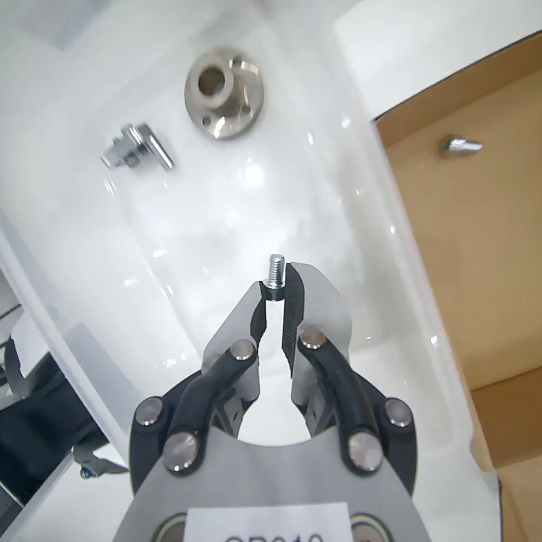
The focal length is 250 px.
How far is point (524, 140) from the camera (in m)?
0.146
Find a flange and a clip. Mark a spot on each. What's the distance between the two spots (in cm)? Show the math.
Flange: pixel (225, 98), depth: about 16.0 cm
Clip: pixel (135, 150), depth: about 18.5 cm
Offset in the image plane: about 7.9 cm
Depth offset = 18.5 - 16.0 = 2.5 cm
Distance = sqrt(offset in the image plane^2 + depth offset^2) = sqrt(7.9^2 + 2.5^2) = 8.3 cm
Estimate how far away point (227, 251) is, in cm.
20.7
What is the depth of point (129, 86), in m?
0.187
